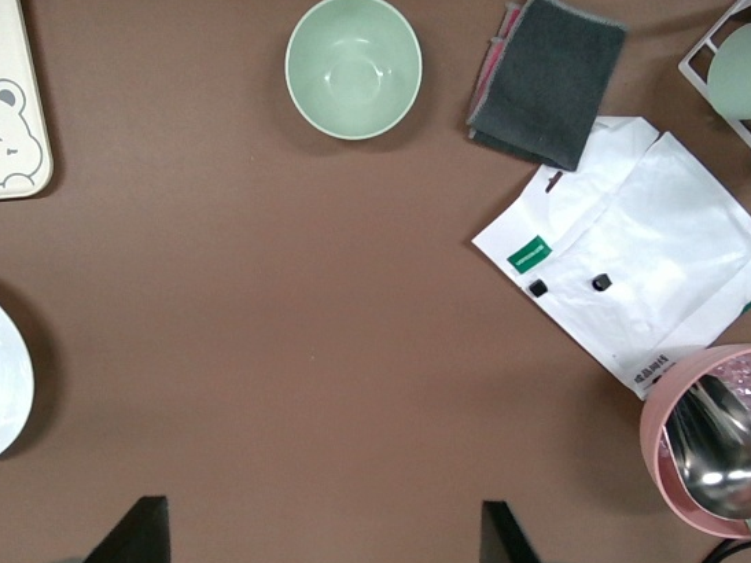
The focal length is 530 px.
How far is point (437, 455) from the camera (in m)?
0.604
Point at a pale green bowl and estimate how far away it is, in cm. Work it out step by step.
Pixel: (353, 66)
Edge pixels: (286, 66), (420, 66)
Size in the image = 420 − 286 = 134 px
Actual size ≈ 12.0 cm
Distance from the camera = focal length × actual size / size in the image = 530 × 12.0 / 134 = 47.5 cm
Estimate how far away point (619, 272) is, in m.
0.556
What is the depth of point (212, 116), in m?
0.524
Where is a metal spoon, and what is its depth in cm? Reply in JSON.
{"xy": [725, 456], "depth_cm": 53.5}
